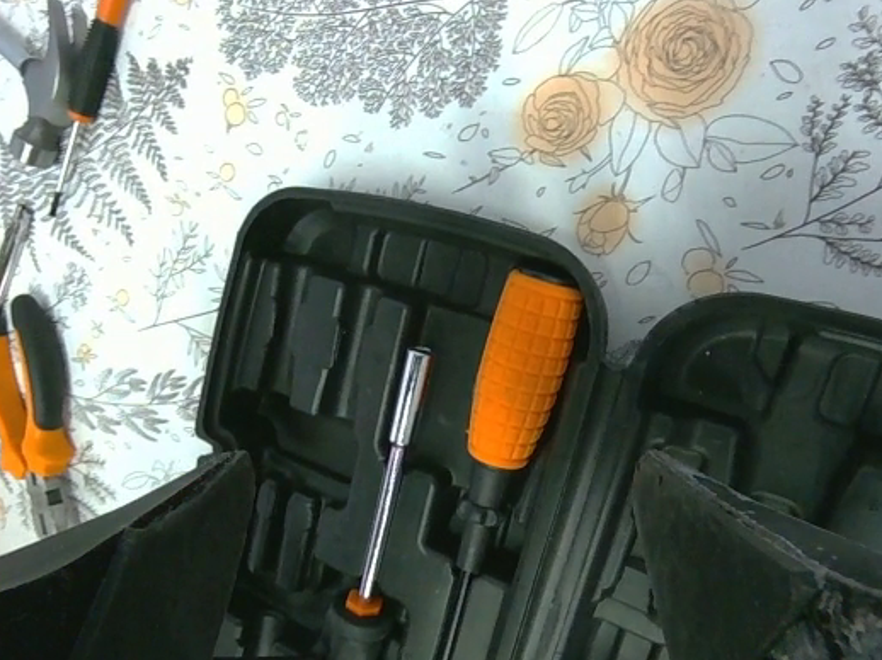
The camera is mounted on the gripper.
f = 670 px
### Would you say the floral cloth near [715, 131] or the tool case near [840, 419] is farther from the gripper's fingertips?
floral cloth

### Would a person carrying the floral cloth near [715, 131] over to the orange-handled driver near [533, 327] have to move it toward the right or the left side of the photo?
left

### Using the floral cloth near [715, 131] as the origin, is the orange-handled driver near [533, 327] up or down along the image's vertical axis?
down

